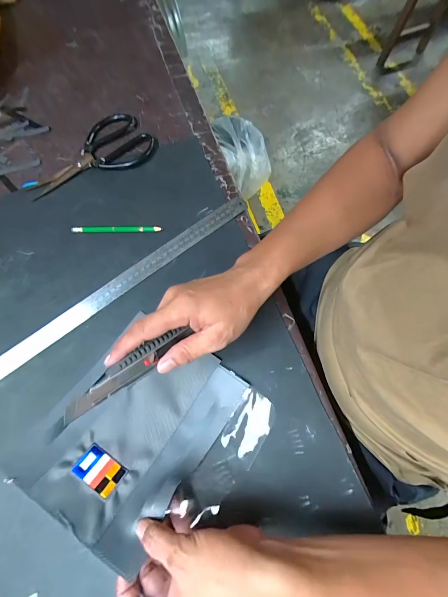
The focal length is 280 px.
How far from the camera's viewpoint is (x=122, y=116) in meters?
0.521

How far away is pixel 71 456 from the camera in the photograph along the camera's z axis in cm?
30.2

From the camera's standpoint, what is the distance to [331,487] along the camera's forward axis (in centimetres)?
31.3

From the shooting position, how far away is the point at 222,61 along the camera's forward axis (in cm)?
188.5

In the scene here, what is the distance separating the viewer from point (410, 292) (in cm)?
26.9

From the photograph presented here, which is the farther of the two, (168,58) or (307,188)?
(307,188)

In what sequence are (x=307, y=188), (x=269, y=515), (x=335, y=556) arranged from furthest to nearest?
1. (x=307, y=188)
2. (x=269, y=515)
3. (x=335, y=556)

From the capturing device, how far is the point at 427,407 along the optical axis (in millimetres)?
247

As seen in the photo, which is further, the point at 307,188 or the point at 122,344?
the point at 307,188

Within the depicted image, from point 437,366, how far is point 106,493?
32.8 cm

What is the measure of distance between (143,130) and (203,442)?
0.526 metres

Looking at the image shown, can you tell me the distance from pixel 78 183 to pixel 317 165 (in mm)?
1357

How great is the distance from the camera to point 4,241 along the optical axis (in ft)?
1.459

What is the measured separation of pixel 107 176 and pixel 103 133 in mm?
106

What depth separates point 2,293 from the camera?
40.7 centimetres

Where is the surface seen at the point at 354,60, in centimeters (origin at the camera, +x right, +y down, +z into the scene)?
(84.4, -153.8, 182.2)

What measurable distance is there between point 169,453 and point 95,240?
31.7 cm

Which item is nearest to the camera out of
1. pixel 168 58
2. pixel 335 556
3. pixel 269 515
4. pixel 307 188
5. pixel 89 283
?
pixel 335 556

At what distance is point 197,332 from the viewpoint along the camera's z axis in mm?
279

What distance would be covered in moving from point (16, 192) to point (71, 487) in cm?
46.4

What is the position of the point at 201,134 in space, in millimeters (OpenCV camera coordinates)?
(-41, -296, 509)

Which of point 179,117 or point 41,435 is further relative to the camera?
point 179,117

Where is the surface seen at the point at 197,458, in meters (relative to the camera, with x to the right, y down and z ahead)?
(-0.029, 0.181, 0.319)
